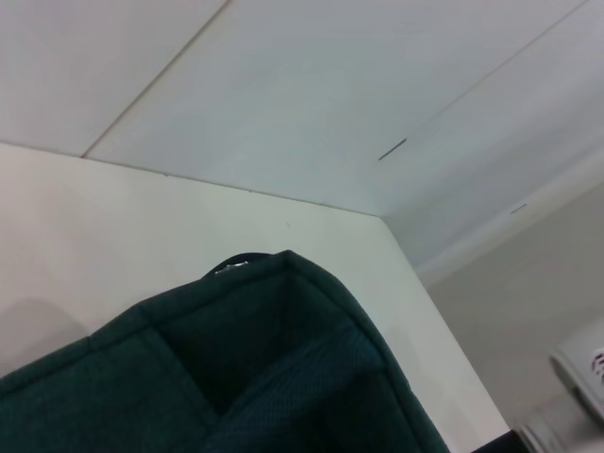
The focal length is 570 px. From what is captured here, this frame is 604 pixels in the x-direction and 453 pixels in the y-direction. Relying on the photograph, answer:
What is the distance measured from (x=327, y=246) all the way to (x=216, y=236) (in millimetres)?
212

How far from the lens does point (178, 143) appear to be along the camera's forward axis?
50.1cm

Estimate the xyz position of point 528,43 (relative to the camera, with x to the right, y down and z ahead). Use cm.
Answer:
(24.5, -19.6, 61.3)

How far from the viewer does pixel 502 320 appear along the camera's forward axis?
1.497 m

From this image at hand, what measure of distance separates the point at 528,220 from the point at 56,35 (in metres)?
1.294

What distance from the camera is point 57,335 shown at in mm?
345

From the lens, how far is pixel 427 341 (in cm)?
79.2

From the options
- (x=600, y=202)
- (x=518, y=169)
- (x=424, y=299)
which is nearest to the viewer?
(x=424, y=299)

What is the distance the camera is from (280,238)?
0.636m

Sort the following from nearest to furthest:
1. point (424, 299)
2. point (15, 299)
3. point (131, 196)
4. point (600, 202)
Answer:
point (15, 299), point (131, 196), point (424, 299), point (600, 202)

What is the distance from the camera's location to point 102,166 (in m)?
0.472

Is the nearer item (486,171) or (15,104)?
(15,104)

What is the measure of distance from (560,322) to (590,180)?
1.183 ft

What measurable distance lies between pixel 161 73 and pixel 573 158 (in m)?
0.934

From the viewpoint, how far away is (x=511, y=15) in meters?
0.548

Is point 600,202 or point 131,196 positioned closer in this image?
point 131,196

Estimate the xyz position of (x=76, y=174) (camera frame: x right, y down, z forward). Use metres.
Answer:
(-0.168, -0.042, 0.443)

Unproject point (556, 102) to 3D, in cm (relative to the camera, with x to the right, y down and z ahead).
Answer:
(36.1, -17.6, 80.5)

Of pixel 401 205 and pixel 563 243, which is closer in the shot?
pixel 401 205

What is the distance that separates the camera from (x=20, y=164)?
0.404 m

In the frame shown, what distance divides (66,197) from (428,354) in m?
0.527

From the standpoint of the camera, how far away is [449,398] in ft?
2.422

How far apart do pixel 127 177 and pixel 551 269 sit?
125.8 centimetres
